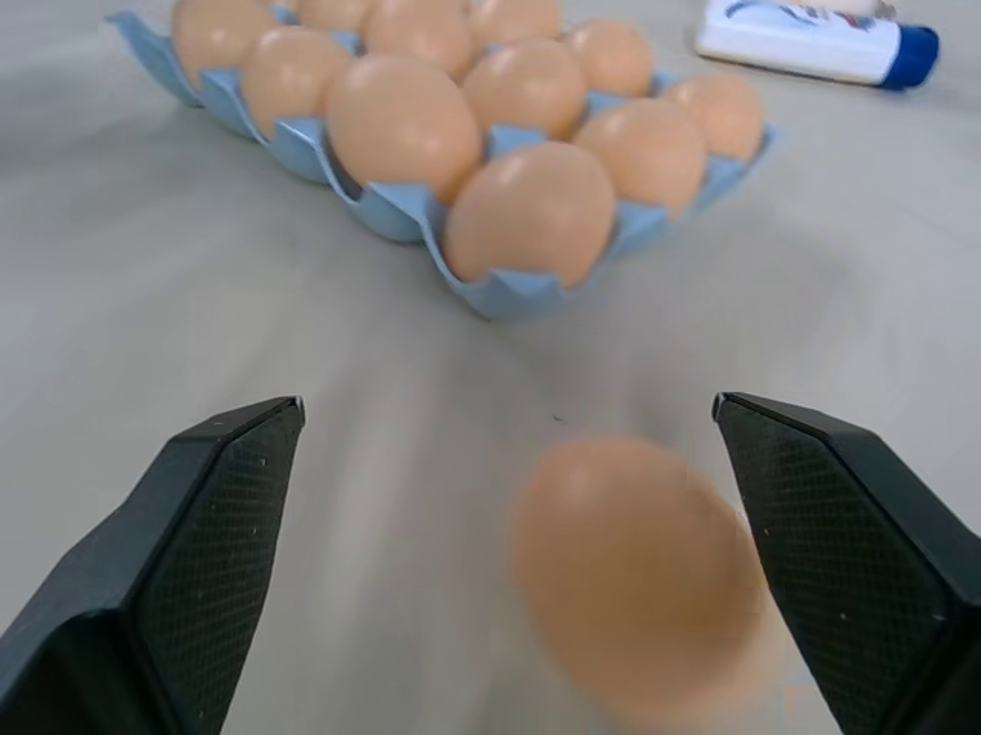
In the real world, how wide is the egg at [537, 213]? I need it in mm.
Approximately 45 millimetres.
